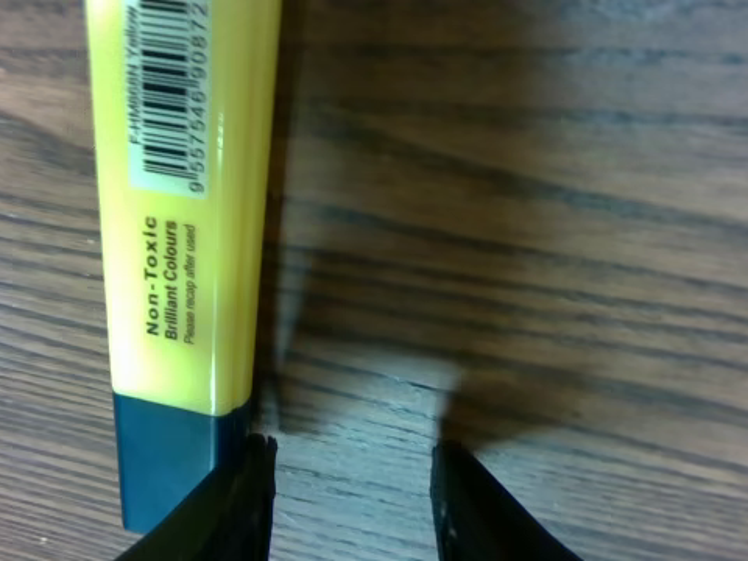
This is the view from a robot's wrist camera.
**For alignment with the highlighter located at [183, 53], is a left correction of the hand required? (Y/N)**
Y.

